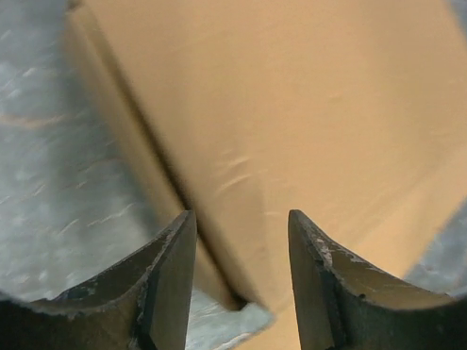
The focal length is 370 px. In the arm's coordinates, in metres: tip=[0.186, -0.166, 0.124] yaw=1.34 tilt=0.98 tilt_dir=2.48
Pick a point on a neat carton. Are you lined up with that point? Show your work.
Neat carton: at (268, 81)
Where the gripper would land if it went straight down: (197, 211)
Error right in the picture ≈ 0.041 m
Error up in the picture ≈ 0.067 m
Picture right, in the arm's axes = (cos(yaw), sin(yaw)) = (cos(1.34), sin(1.34)) = (0.229, 0.973)
Picture up, in the arm's axes = (-sin(yaw), cos(yaw)) = (-0.973, 0.229)
Move = error right × picture right + error up × picture up = 0.041 × (0.229, 0.973) + 0.067 × (-0.973, 0.229) = (-0.056, 0.055) m
Goal = tip + move = (0.186, -0.166) + (-0.056, 0.055) = (0.130, -0.111) m
Length of the move = √((-0.056)² + 0.055²) = 0.078 m
Lined up (within 0.02 m)? 0.078 ≥ 0.02, so no
